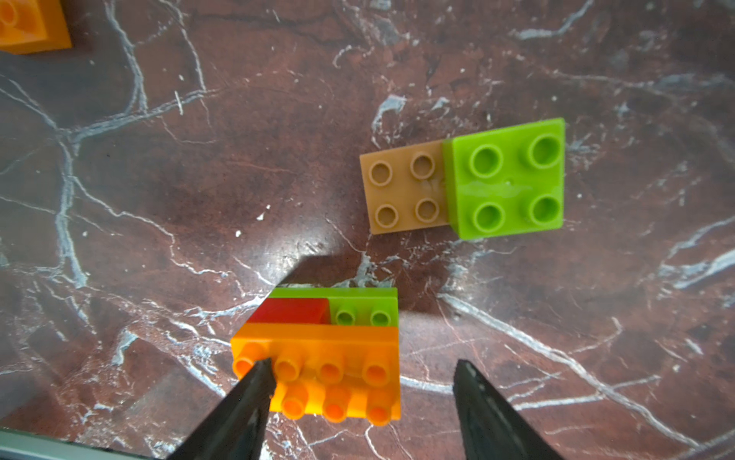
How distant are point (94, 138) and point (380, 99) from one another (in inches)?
5.58

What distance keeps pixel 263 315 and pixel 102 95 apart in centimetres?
12.3

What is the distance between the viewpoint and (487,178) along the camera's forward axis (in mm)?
81

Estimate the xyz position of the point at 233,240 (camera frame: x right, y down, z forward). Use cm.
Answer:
(-6.5, 0.7, 13.1)

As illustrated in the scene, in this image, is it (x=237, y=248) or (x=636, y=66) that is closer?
(x=636, y=66)

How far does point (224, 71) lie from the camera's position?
0.367 ft

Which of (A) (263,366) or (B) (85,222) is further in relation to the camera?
(B) (85,222)

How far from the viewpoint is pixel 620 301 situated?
11.5 centimetres

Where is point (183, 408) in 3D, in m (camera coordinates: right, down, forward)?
(-0.114, 0.110, 0.166)

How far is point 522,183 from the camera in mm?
80

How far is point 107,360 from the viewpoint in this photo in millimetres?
164

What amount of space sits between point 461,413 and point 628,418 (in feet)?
0.359

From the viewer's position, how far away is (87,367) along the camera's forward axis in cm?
16.8

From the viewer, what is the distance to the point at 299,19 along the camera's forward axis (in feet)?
0.338

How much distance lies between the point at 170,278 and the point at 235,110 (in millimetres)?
94

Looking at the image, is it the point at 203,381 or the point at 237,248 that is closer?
the point at 237,248

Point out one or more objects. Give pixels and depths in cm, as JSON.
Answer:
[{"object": "red brick", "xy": [295, 311], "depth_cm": 11.2}, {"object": "lime green studded brick", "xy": [361, 314], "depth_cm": 11.9}, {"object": "lime green square brick", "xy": [509, 179], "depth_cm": 8.0}, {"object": "orange oblong studded brick", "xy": [319, 358], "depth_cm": 9.4}, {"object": "tan studded brick", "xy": [401, 186], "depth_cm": 10.4}]

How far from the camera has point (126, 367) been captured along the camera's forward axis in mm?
163
